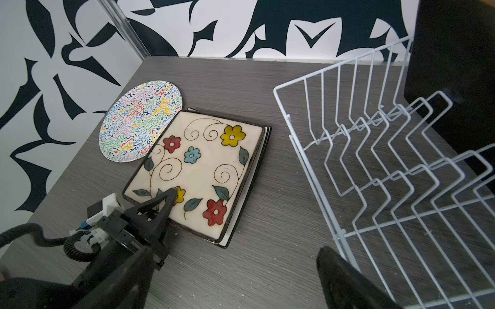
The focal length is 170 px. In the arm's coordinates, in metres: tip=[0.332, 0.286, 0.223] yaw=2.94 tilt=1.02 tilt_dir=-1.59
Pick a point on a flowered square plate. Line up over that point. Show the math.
Flowered square plate: at (198, 160)
Going straight down, the gripper lands at: (272, 260)
Gap right in the image: about -0.122 m
Gap up in the image: about 0.161 m
Image right, in the arm's axes = (cos(yaw), sin(yaw)) = (cos(2.94), sin(2.94)) = (-0.980, 0.200)
Image up, in the arm's axes = (-sin(yaw), cos(yaw)) = (-0.200, -0.980)
Move = gap right * image right + gap up * image up = -0.122 * (-0.980, 0.200) + 0.161 * (-0.200, -0.980) = (0.087, -0.182) m
Target = tip + move = (0.332, 0.286) + (0.087, -0.182) = (0.419, 0.104) m
Distance to move = sqrt(0.087^2 + (-0.182)^2) = 0.202 m
Lined up to begin with (within 0.02 m)? 0.202 >= 0.02, so no
